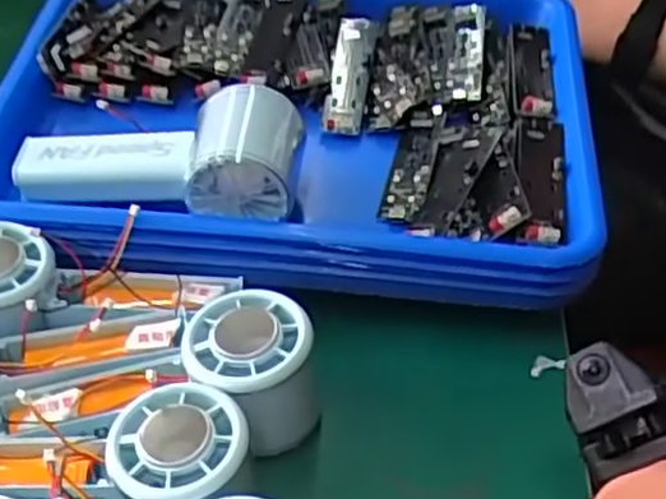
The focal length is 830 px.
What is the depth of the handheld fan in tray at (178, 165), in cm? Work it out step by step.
Edge pixels: (25, 138), (299, 160)
True span ≈ 14.7 cm
Span in the image = √((299 - 25)² + (160 - 138)²) = 275 px
Distance from the camera = focal length · true span / span in the image = 830 · 14.7 / 275 = 44.4 cm
